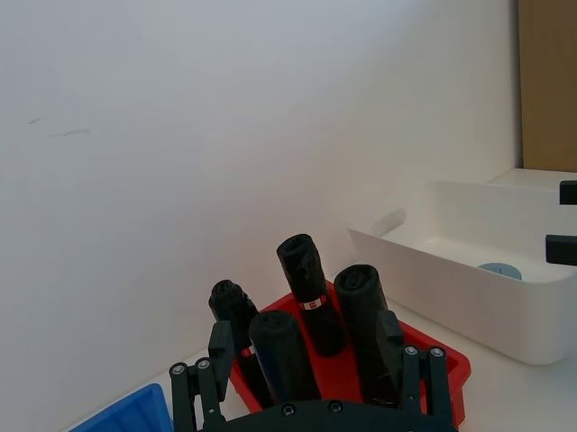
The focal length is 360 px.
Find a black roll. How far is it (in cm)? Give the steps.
Pixel: (297, 252)
Edge pixels: (298, 301), (327, 290)
Size in pixels = sqrt((327 - 298)^2 + (301 - 290)^2) = 31 px
Physical size ≈ 3.7 cm
Depth = focal length * physical size / size in pixels = 360 * 3.7 / 31 = 43.0 cm
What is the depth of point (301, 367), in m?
0.283
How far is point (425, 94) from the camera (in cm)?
66.7
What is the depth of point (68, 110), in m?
0.408
